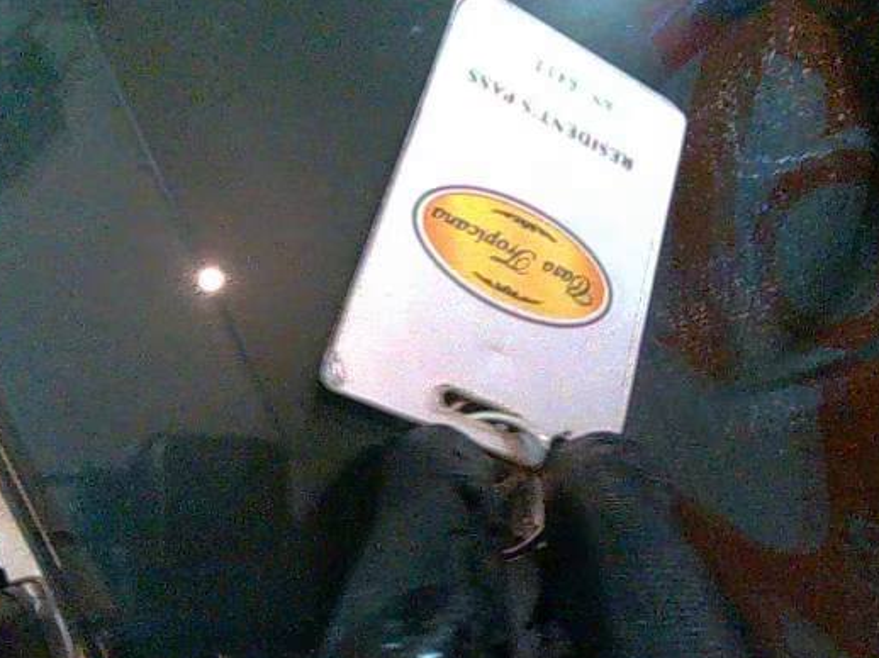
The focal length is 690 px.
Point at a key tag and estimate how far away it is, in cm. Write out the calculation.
Position in the image: (503, 285)
Edge pixels: (389, 188), (650, 285)
Span in pixels = sqrt((650 - 389)^2 + (285 - 188)^2) = 278 px
Physical span: about 5.1 cm
Depth = focal length * physical span / span in pixels = 690 * 5.1 / 278 = 12.7 cm
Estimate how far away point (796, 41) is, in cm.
16.4
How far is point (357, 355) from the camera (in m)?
0.102
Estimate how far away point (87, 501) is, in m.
0.086
